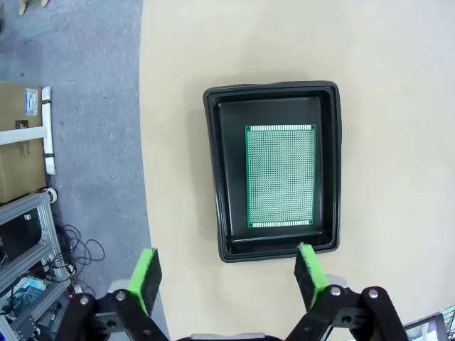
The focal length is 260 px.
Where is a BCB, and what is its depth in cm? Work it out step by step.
Pixel: (280, 175)
Edge pixels: (247, 176), (315, 175)
Size in the image = sqrt((315 - 247)**2 + (176 - 175)**2) = 68 px
True size ~ 7.9 cm
Distance = focal length * true size / size in the image = 260 * 7.9 / 68 = 30.2 cm
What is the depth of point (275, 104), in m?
0.266
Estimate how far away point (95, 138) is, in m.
1.154
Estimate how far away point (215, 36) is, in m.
0.256
